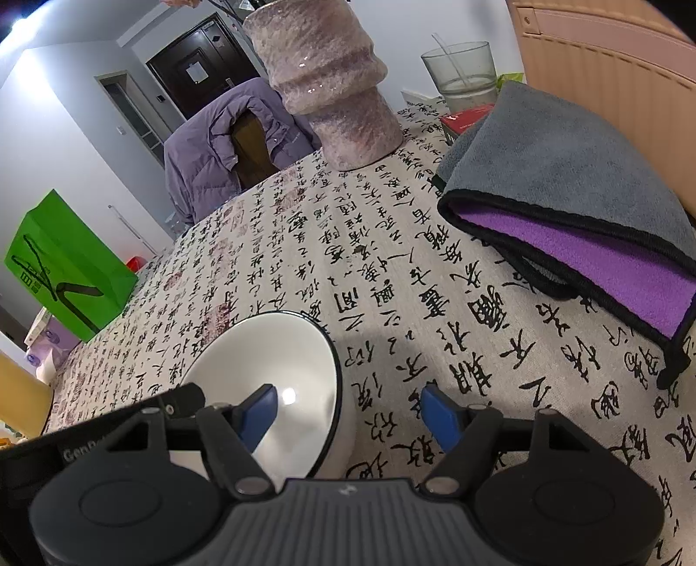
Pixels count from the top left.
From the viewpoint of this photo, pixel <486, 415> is 8.8 cm away.
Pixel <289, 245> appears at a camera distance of 34.0 cm.
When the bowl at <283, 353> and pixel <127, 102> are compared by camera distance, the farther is pixel <127, 102>.
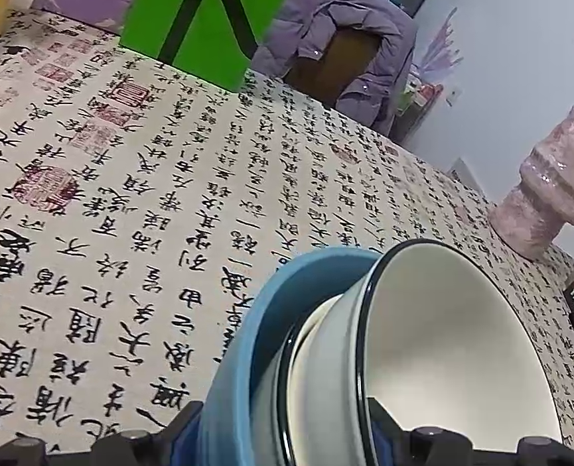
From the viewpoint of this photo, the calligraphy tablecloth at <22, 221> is 30.0 cm away.
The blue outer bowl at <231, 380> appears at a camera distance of 11.6 cm.
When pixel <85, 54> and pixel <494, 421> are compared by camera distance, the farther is pixel <85, 54>.
